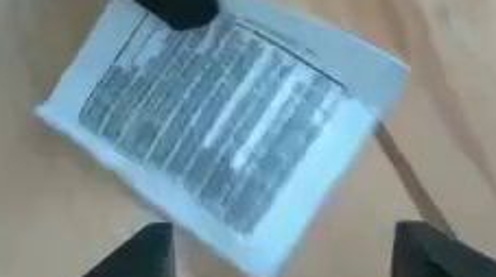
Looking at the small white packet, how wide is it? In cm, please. 5.8
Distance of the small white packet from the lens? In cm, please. 13.8
